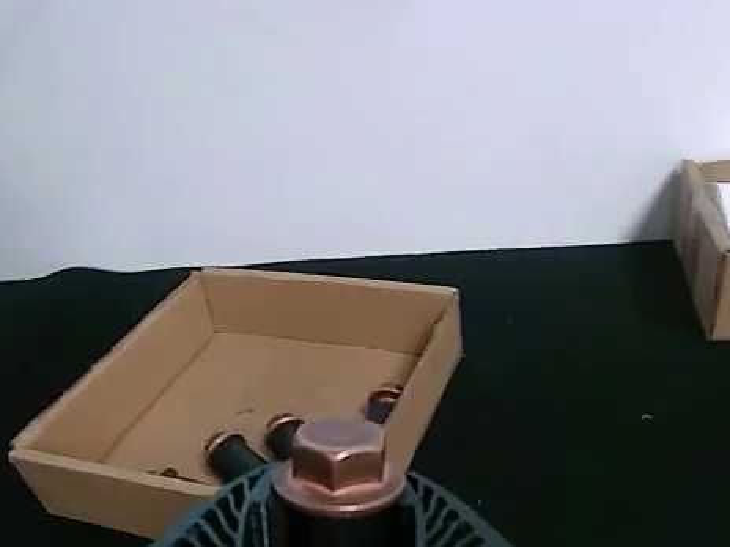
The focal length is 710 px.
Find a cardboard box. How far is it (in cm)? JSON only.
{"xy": [241, 346], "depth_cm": 41.9}
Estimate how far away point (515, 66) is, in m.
0.405
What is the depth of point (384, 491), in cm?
11.9
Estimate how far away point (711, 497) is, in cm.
28.3
